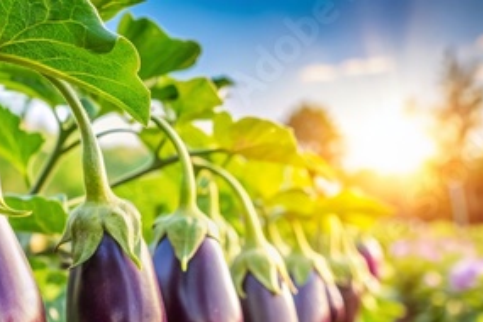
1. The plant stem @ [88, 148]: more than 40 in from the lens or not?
no
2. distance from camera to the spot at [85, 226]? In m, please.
0.741 m
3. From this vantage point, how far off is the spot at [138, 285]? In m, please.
0.718 m
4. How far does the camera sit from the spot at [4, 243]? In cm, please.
64.3 cm
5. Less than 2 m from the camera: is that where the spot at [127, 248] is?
yes
